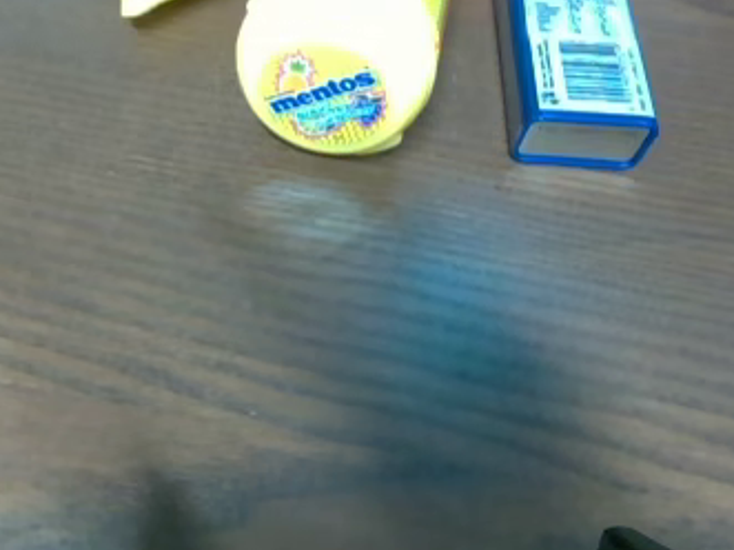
The camera is separated from the small blue box near (577, 60) by 23.5 cm.
Measured from the camera, the surface at (103, 229) is 20.6 cm away.
Between the surface at (291, 65) and the surface at (180, 531), the greater distance from the camera belongs to the surface at (291, 65).
The direct distance between the surface at (661, 508) and the surface at (291, 65) works out to 14.7 cm.
For the surface at (74, 229) versus the surface at (178, 451), the deeper object is the surface at (74, 229).
